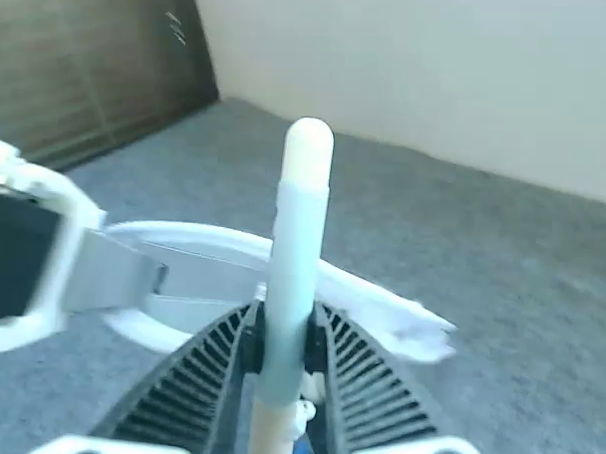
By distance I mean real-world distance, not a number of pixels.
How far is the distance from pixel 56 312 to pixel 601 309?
35.1 centimetres

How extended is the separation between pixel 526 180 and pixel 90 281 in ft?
1.502

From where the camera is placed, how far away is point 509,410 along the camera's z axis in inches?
10.59

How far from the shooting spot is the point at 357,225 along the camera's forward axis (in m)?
0.438

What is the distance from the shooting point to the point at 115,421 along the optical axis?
0.269ft

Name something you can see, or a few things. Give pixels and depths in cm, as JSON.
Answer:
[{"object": "white pen", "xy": [299, 217], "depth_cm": 11.6}]

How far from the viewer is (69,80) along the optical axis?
64.5cm

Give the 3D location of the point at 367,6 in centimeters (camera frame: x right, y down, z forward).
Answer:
(7.0, -23.9, 48.7)

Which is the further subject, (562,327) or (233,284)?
(562,327)

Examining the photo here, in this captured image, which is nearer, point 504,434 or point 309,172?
point 309,172

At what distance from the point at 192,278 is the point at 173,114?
0.645 m

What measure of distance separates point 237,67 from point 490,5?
399 mm

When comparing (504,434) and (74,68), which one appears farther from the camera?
(74,68)

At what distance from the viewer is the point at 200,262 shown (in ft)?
0.588

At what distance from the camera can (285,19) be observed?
575 mm

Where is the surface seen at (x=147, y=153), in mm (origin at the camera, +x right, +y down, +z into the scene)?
(-215, -101, 625)

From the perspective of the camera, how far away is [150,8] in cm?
66.8

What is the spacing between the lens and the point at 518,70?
423 millimetres
